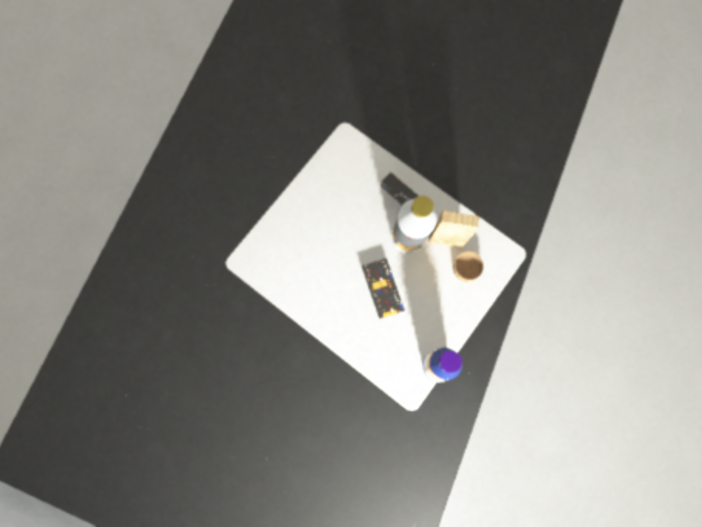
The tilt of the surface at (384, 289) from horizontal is 0 deg.
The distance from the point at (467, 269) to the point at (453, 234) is 4 in.
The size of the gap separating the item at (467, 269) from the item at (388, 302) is 4 in.
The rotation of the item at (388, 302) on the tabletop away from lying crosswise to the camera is 72 deg.
